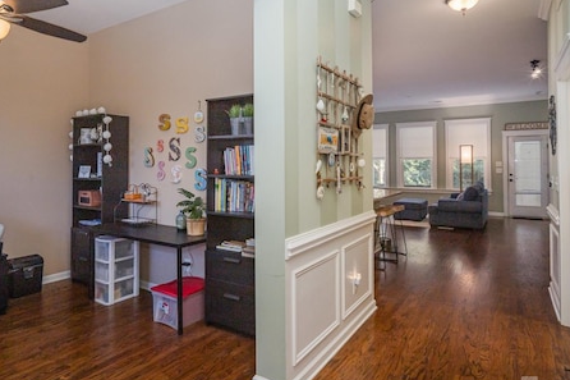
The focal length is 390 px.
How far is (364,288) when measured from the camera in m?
3.37

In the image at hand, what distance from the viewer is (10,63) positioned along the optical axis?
373 cm

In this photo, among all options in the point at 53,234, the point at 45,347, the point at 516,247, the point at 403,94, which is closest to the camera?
the point at 45,347

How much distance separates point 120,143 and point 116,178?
370mm

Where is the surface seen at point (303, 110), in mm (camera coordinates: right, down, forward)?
(101, -473, 2339)

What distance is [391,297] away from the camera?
3.98m

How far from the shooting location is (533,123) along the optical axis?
374 inches

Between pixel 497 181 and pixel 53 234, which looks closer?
pixel 53 234

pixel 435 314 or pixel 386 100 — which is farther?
pixel 386 100

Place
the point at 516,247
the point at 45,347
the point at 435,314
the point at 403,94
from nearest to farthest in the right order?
the point at 45,347
the point at 435,314
the point at 516,247
the point at 403,94

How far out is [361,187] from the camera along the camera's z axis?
10.8ft

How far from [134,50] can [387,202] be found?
190 inches

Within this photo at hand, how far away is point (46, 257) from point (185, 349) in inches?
94.9

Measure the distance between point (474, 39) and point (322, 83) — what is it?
342cm

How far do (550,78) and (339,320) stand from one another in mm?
3092

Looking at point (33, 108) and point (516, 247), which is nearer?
point (33, 108)

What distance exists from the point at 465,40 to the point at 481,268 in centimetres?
282

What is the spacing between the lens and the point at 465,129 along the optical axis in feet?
33.2

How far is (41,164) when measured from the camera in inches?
160

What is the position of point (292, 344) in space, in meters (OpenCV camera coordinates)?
(0.03, 0.87, 2.25)

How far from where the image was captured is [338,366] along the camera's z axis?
261 cm

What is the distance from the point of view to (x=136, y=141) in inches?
159

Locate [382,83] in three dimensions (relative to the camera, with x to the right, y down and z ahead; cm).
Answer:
(181, -201, 759)
